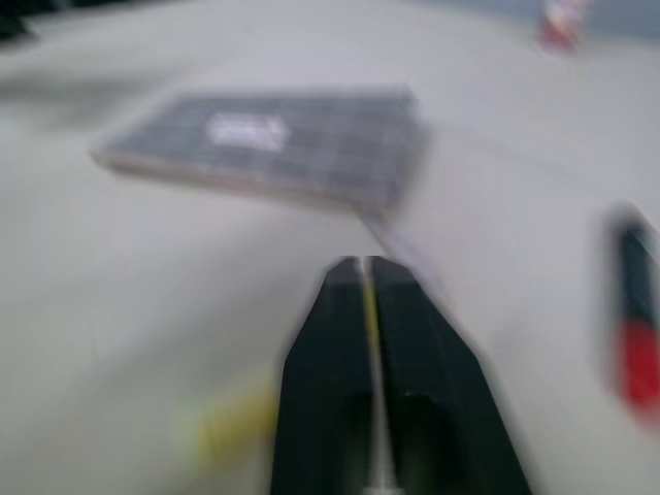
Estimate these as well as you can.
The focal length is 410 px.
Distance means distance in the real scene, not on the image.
Q: Can you estimate how far the spot at (334, 274) is from the spot at (185, 108)? Reply in plain English.
A: About 31.9 centimeters.
Q: Estimate the camera's range to the spot at (334, 274). Reply in plain English.
A: Estimated at 8.0 centimeters.
Q: is the spot at (235, 145) more distant from the lens than the spot at (373, 307)
(Y/N)
A: Y.
